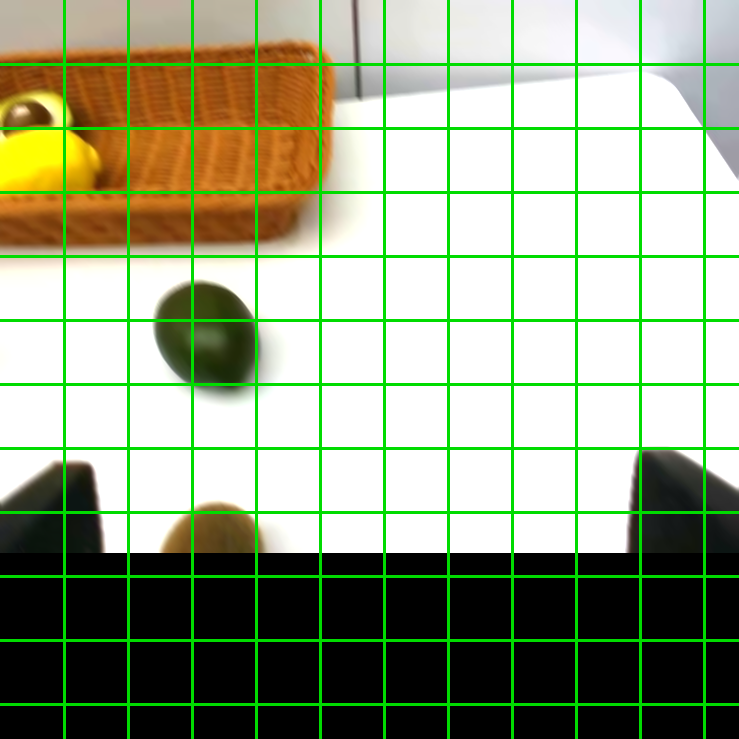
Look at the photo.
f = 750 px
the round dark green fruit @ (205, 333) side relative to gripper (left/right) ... left
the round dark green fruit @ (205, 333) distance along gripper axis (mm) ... 292
